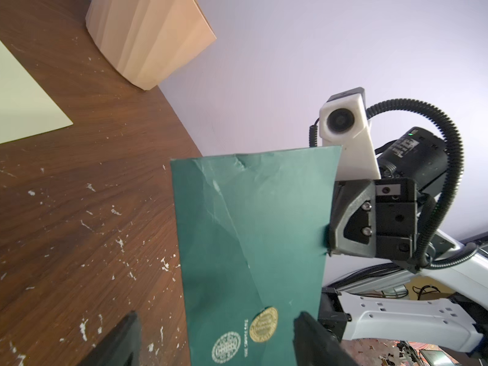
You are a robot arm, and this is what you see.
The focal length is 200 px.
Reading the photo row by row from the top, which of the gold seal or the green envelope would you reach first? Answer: the green envelope
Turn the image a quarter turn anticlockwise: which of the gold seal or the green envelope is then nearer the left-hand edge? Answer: the green envelope
